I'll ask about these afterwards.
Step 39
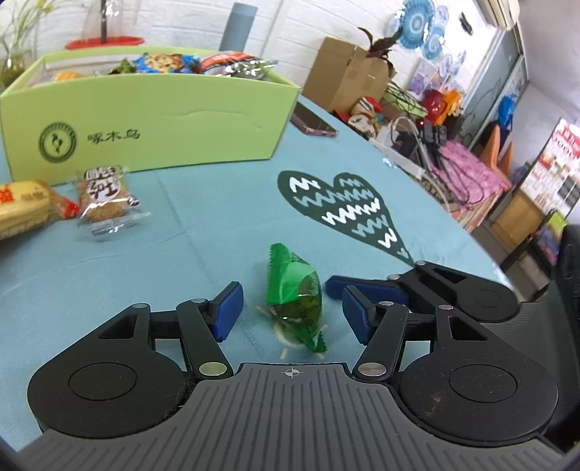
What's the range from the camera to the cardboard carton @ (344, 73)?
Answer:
About 75.8 cm
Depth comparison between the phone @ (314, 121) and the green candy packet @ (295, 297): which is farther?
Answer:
The phone
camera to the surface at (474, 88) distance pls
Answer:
About 160.3 cm
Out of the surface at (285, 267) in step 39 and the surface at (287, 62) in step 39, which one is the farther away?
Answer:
The surface at (287, 62) in step 39
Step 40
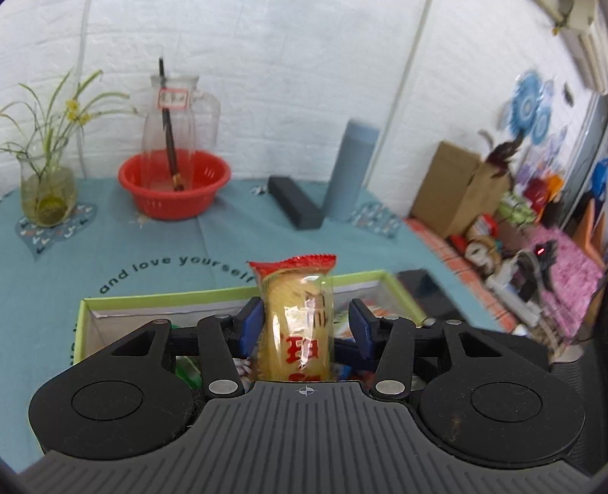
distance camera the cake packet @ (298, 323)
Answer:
About 13.0 cm
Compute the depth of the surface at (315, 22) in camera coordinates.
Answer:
About 42.5 cm
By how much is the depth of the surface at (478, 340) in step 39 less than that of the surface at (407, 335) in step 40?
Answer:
2.5 cm
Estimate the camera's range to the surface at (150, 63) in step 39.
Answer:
About 19.9 cm
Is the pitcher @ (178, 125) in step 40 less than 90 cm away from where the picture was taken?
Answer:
Yes
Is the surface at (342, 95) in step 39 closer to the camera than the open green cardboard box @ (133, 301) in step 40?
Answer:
No
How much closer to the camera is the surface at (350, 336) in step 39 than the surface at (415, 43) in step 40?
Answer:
33.9 cm
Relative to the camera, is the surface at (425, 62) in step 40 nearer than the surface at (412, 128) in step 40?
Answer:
Yes
